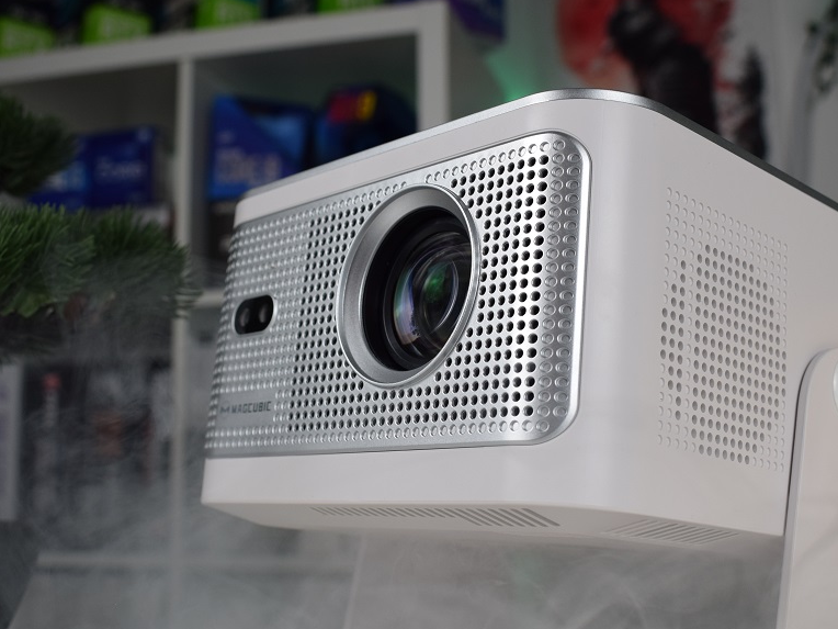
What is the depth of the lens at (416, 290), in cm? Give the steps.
Opposite edges: (445, 211), (387, 366)
True span: about 6.5 cm
Span in the image = sqrt((445 - 387)^2 + (366 - 211)^2) = 165 px
Focal length: about 1130 px
Depth = focal length * true span / span in the image = 1130 * 6.5 / 165 = 44.5 cm
